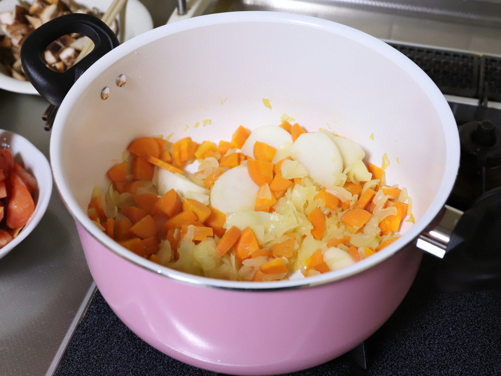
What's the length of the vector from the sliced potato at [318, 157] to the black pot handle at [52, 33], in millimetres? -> That's roughly 195 millimetres.
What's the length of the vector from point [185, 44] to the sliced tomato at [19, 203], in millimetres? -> That's roughly 157 millimetres.
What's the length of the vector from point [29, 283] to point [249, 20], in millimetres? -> That's roughly 239 millimetres.
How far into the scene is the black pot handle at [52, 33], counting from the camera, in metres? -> Estimated at 0.425 metres.
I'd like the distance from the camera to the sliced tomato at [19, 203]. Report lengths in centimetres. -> 46.0 centimetres.
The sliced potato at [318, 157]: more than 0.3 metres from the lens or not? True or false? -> True.
